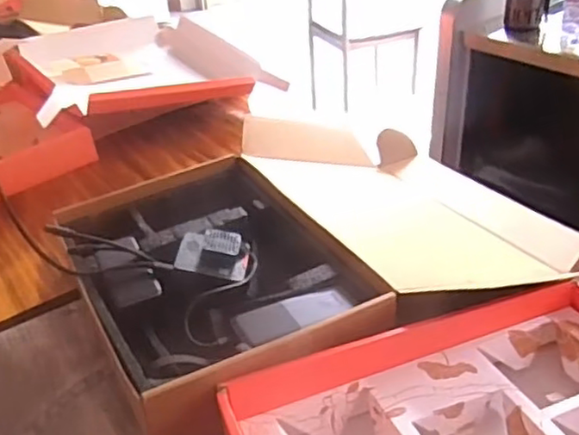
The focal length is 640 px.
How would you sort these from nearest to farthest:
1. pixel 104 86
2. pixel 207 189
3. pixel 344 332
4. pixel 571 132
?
pixel 344 332, pixel 207 189, pixel 104 86, pixel 571 132

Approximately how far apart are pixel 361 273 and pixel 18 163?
27.08 inches

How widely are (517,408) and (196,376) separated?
0.27 metres

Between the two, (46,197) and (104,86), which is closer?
(46,197)

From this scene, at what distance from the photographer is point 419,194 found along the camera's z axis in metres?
0.94

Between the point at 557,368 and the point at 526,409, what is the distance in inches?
3.66

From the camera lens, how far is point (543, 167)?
201.9cm

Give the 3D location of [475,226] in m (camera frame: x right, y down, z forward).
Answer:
(0.244, 0.011, 0.853)

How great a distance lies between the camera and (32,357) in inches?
27.50

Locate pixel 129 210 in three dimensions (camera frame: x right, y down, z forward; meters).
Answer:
(-0.202, -0.009, 0.800)

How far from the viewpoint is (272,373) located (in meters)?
0.57

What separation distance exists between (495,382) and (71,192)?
71.7 cm

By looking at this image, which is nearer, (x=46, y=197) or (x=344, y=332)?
(x=344, y=332)

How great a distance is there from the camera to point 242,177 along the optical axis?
84.7 cm

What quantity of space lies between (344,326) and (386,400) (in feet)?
0.24

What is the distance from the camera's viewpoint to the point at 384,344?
1.938ft

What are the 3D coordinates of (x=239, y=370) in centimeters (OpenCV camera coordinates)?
(-4.3, 13.3, 55.4)

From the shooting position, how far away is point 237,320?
61.2 cm

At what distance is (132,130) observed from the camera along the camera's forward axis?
1220mm

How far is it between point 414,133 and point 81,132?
170.3 centimetres

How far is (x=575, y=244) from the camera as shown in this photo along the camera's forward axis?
78.4 centimetres

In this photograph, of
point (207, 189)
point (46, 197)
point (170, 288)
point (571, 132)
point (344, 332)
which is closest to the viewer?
point (344, 332)

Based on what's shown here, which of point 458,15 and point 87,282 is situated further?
point 458,15
